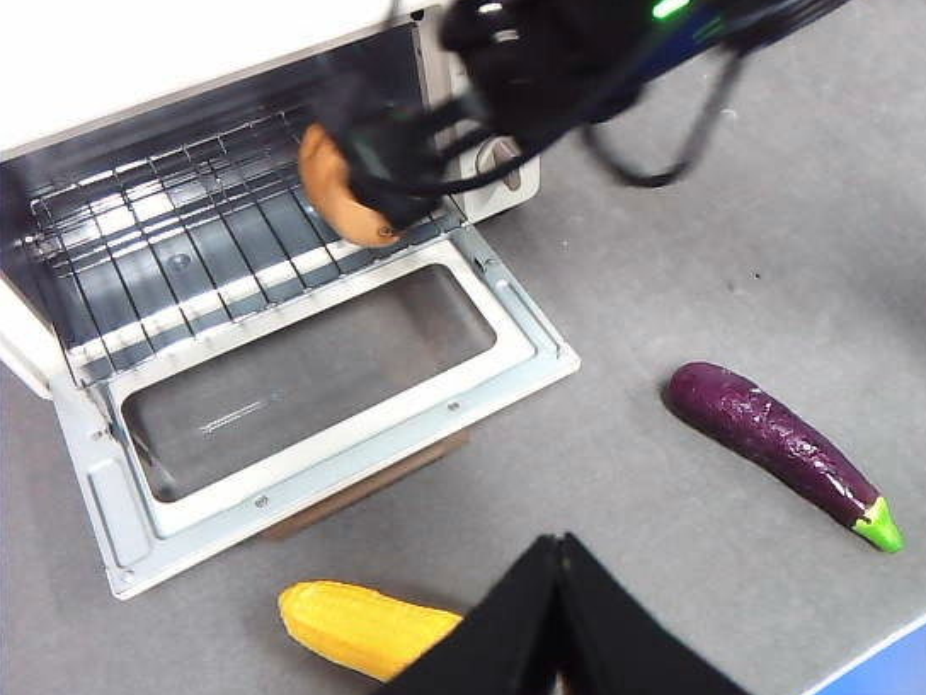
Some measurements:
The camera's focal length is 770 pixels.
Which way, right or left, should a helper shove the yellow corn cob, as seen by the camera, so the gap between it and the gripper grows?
Left.
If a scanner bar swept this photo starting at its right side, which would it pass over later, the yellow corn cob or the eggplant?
The yellow corn cob.
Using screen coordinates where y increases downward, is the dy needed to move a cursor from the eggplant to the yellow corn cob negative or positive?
Positive.
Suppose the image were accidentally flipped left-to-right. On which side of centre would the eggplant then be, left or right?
Left.
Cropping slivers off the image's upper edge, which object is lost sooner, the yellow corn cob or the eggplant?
The eggplant.
